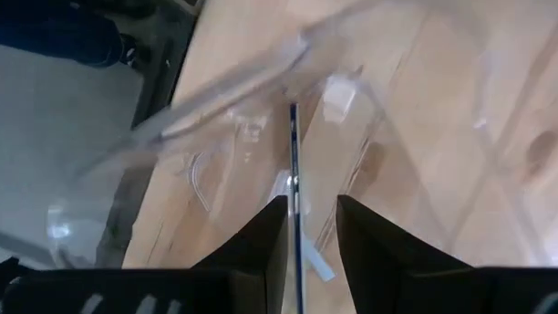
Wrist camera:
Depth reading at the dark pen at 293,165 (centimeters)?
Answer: 21.2
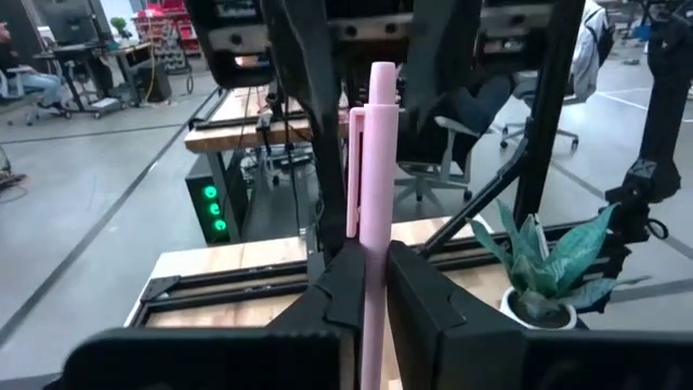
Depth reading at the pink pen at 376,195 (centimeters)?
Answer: 10.1
